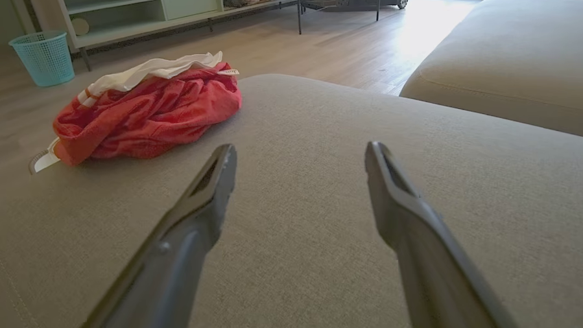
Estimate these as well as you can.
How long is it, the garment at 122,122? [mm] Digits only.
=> 220
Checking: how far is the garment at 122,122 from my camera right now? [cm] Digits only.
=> 34.0
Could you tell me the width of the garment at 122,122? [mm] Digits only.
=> 98
